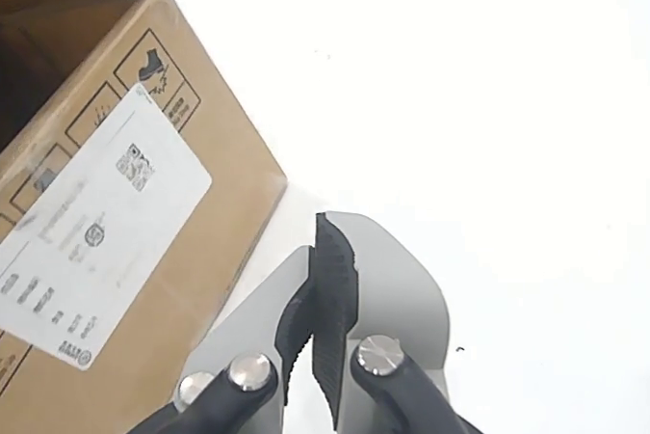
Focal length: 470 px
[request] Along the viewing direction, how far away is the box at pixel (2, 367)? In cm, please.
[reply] ~18.9 centimeters.
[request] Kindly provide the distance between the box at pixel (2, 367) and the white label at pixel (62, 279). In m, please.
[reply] ~0.043 meters.
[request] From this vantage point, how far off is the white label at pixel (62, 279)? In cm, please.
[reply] ~20.6 centimeters.
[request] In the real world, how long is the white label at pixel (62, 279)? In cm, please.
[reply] ~12.3 centimeters.
